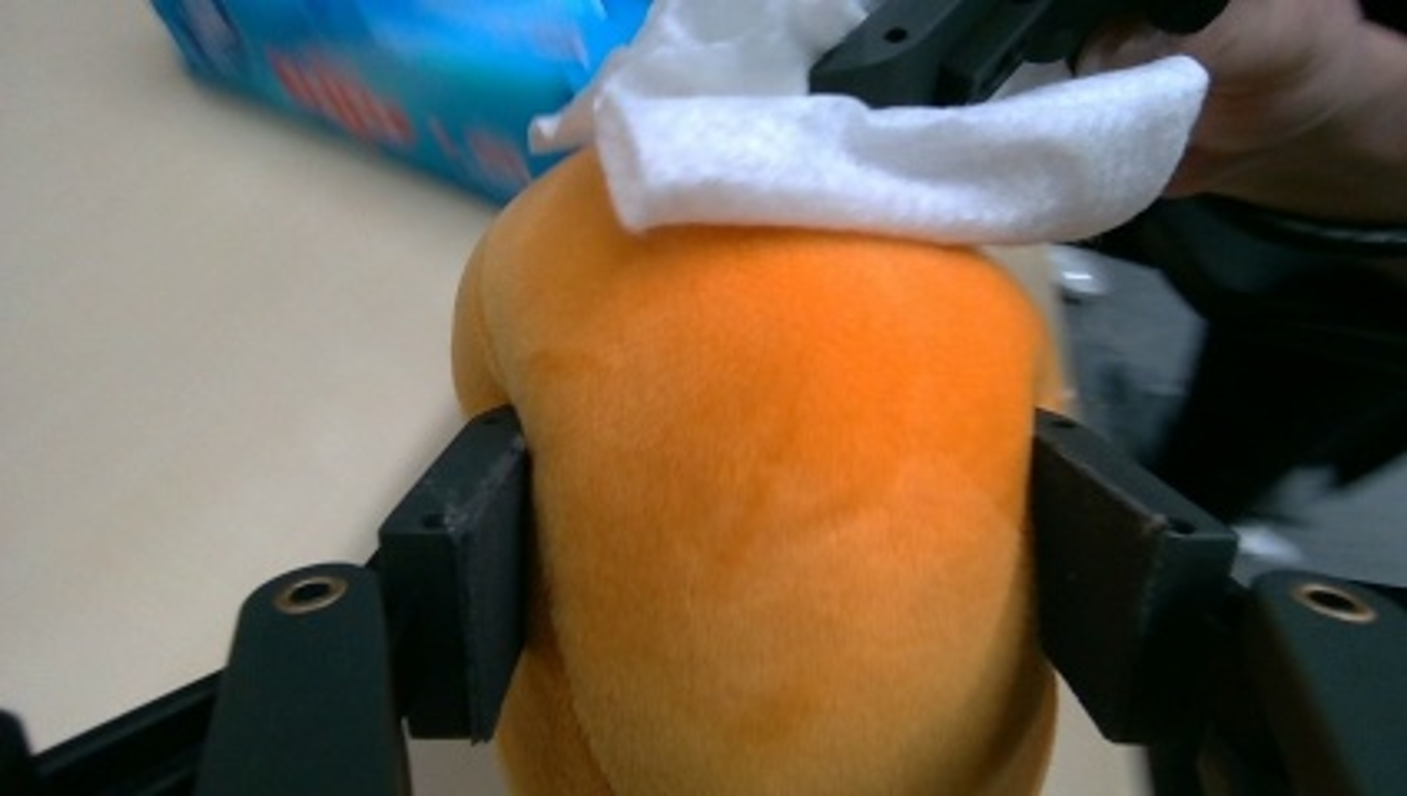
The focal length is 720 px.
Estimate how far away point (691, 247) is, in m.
0.10
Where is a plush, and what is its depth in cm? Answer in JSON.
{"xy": [774, 383], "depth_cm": 7.6}
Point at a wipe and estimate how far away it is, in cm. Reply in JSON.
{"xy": [1033, 167], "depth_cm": 10.5}
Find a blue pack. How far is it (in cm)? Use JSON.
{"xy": [426, 74], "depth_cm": 25.6}
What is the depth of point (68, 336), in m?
0.21
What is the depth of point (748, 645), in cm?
7.1
